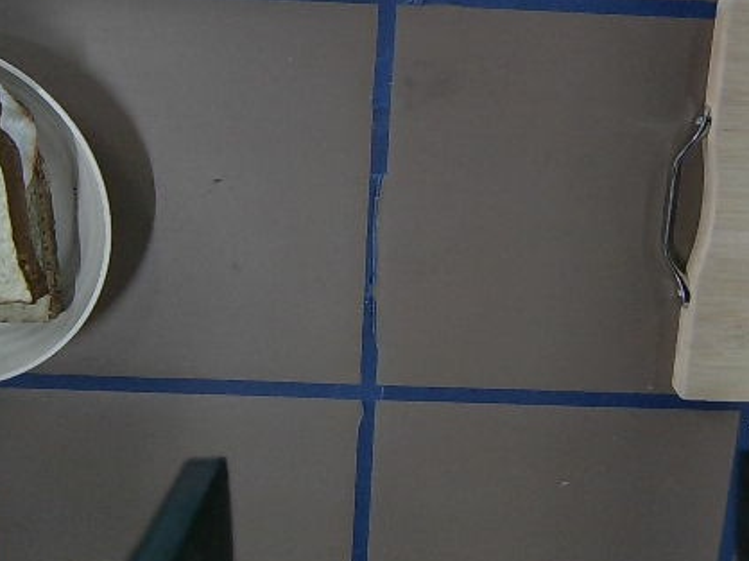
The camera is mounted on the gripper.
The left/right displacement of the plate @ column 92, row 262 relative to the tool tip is 19.8 cm left.
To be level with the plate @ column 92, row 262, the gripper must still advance 31.3 cm.
